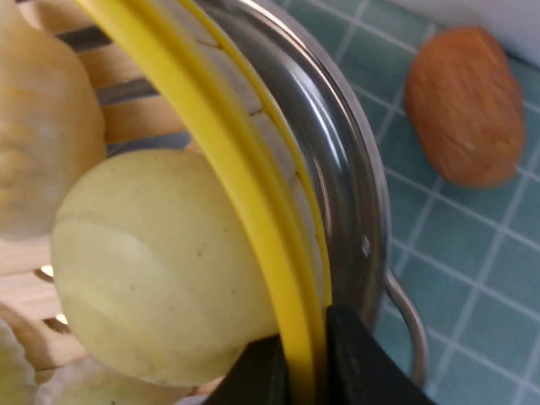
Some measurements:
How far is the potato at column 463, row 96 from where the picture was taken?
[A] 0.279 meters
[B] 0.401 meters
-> [A]
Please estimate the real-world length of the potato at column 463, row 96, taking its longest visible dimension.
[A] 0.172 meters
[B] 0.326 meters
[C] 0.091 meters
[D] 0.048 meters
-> [C]
